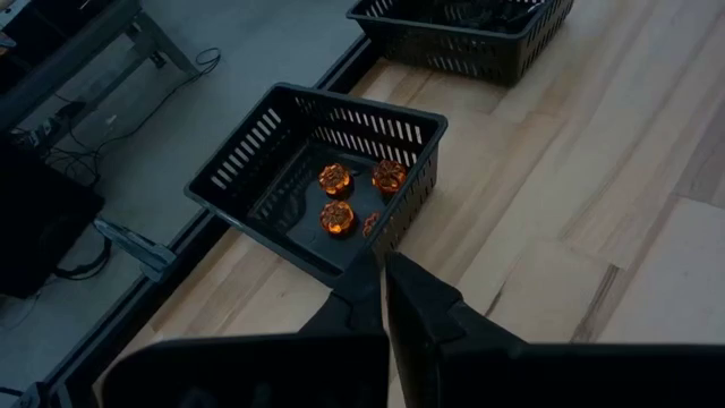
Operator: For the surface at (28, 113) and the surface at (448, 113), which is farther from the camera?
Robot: I'd go with the surface at (28, 113).
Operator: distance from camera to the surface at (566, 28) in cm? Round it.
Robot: It's about 28 cm away.
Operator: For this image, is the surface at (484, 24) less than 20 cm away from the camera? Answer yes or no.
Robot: No.
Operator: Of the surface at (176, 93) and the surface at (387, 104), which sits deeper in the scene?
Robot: The surface at (176, 93) is further.
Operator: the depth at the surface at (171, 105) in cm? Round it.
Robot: 223 cm, roughly.
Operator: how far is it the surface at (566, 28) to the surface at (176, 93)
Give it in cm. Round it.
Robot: Roughly 250 cm.
